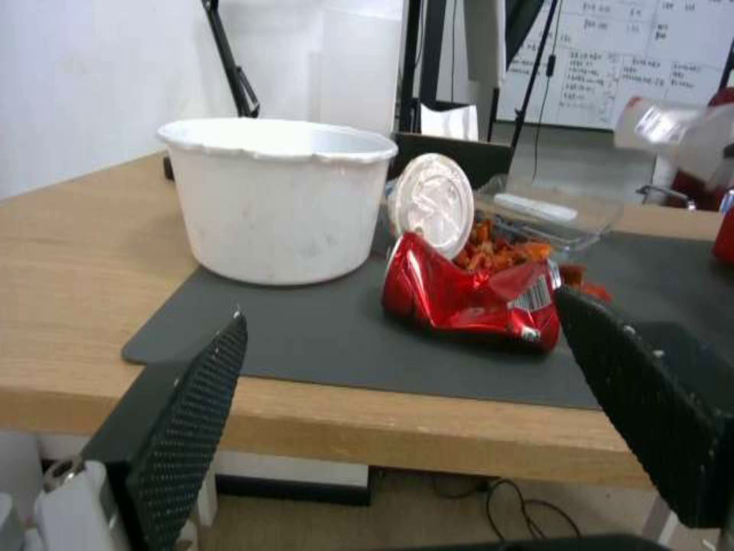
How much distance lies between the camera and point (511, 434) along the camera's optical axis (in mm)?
208

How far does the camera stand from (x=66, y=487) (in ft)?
0.206

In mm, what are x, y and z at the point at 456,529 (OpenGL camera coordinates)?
(275, -576, -1133)

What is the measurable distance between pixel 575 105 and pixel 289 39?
2.305m

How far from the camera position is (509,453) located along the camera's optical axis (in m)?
0.206

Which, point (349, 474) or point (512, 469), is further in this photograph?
point (349, 474)

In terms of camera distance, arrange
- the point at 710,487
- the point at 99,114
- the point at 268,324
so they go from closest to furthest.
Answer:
the point at 710,487 < the point at 268,324 < the point at 99,114

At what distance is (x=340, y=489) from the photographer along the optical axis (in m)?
1.165

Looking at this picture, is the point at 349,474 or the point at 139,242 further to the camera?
the point at 349,474

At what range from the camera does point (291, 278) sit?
326 mm

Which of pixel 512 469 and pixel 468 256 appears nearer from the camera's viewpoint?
pixel 512 469

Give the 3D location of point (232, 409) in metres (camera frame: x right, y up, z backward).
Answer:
(-0.076, -0.055, -0.210)

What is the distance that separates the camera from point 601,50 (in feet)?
7.570

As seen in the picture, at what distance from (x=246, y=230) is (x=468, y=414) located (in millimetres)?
201

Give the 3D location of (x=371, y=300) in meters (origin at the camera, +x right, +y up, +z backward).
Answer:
(0.005, -0.015, -0.326)

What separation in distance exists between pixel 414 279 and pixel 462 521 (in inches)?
42.24

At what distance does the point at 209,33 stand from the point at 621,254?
0.792 m

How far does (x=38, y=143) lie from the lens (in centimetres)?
81.1

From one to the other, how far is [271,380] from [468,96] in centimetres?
260.9

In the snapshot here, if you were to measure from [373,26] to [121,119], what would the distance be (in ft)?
1.845

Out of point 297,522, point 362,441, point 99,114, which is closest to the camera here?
point 362,441

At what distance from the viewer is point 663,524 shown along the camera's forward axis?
102.2 centimetres

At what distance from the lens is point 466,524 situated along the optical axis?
45.09 inches
